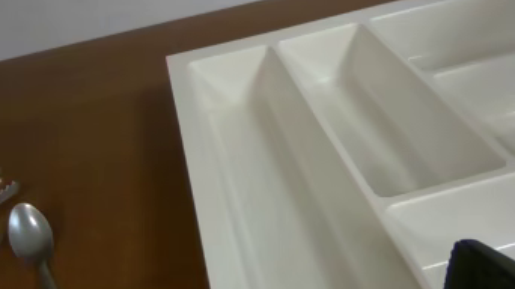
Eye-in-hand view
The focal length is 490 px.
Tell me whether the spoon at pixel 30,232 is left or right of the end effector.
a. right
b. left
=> b.
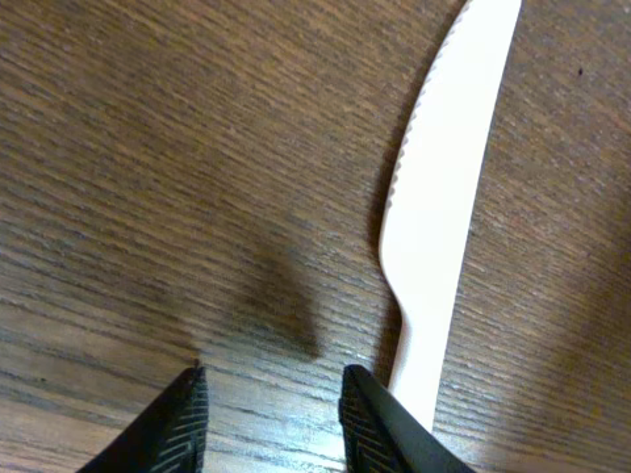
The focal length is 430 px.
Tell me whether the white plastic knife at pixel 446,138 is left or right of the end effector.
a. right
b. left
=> a.
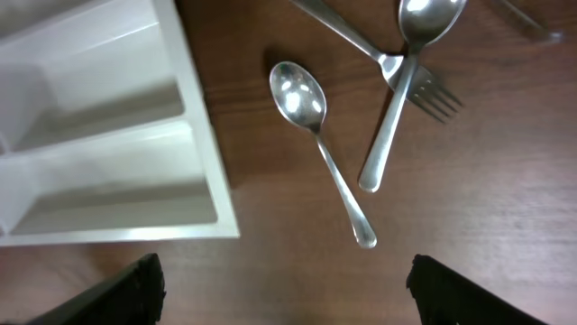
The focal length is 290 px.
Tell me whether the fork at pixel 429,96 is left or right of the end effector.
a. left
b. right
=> b.
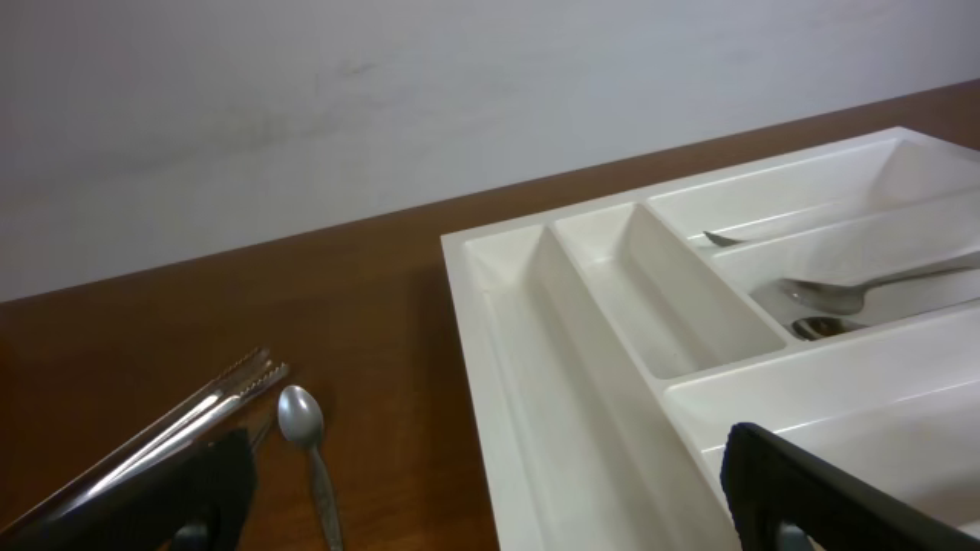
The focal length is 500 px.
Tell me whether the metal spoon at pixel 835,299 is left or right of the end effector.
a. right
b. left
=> a.
